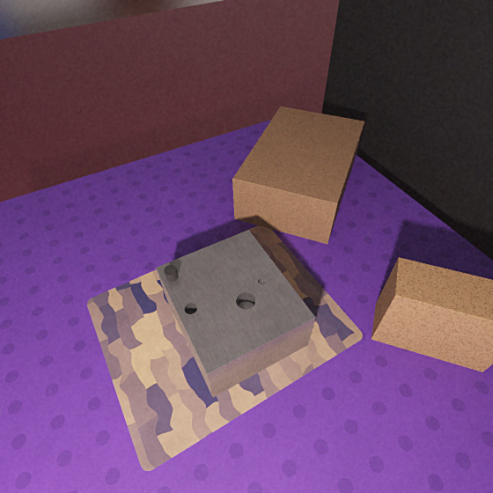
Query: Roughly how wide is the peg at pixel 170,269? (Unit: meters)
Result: 0.017
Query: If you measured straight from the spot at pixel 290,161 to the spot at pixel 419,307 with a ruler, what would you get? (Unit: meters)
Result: 0.321
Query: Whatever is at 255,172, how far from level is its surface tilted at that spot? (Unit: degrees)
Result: 0
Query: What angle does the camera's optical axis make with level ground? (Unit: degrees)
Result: 49
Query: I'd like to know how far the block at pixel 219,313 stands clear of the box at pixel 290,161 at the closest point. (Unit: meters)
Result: 0.083
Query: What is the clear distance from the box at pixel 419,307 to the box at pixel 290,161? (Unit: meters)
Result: 0.131
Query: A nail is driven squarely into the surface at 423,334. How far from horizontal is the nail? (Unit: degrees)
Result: 0
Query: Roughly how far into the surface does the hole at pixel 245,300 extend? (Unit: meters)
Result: 0.021
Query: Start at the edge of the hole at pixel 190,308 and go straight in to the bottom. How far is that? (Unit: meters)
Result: 0.019
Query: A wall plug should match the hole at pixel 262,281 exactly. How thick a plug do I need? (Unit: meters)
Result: 0.011
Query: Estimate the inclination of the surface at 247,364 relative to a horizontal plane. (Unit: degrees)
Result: 90
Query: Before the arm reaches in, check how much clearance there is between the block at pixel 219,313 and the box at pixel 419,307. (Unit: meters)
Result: 0.089
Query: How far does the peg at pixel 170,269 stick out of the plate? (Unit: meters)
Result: 0.014
